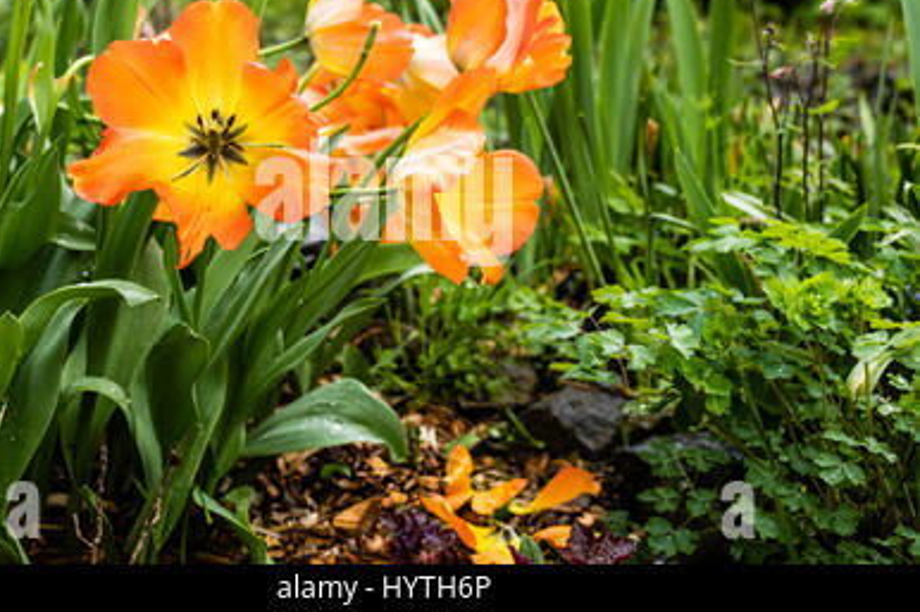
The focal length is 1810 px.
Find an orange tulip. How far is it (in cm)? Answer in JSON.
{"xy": [203, 129], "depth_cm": 87.0}
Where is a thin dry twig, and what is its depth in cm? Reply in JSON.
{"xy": [156, 506], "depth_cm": 104.9}
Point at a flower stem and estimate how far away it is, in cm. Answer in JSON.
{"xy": [353, 72], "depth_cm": 87.4}
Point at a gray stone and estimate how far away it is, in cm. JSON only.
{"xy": [577, 420], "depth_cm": 124.6}
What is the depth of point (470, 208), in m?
0.898
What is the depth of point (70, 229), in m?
1.071
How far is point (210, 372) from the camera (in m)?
1.039
